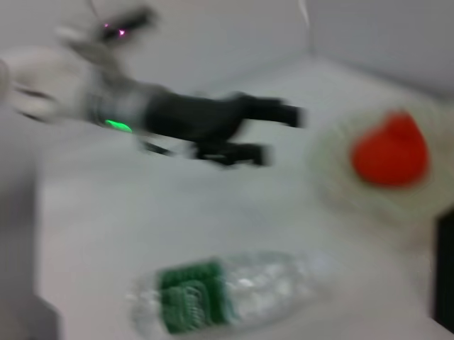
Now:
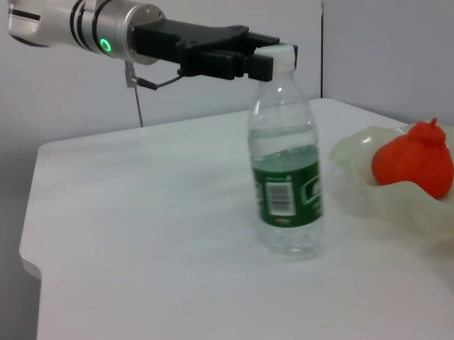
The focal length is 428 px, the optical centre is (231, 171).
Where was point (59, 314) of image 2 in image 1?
out of view
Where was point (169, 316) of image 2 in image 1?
out of view
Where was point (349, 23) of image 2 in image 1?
out of view
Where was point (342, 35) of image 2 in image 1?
out of view
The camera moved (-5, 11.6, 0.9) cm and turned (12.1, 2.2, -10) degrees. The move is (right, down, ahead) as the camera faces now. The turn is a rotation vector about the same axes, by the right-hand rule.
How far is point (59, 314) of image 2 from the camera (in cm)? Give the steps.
Match in image 1: out of view, so can't triangulate
Estimated depth ~ 34.4 cm
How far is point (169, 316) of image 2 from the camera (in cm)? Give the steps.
Match in image 1: out of view, so can't triangulate
Estimated depth ~ 33.4 cm
